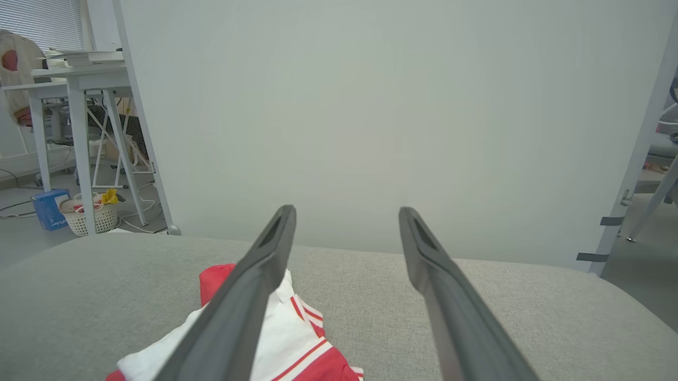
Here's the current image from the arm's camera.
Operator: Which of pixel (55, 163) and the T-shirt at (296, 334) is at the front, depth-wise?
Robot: T-shirt at (296, 334)
